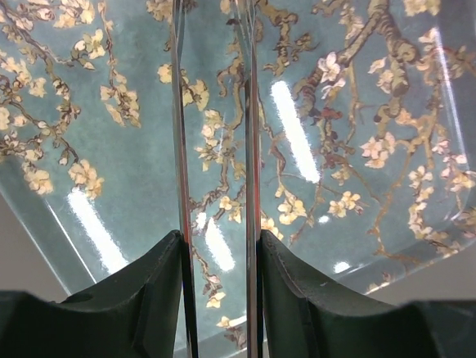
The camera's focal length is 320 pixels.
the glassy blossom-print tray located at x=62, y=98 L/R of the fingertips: left
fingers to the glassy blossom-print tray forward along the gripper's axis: 9 centimeters
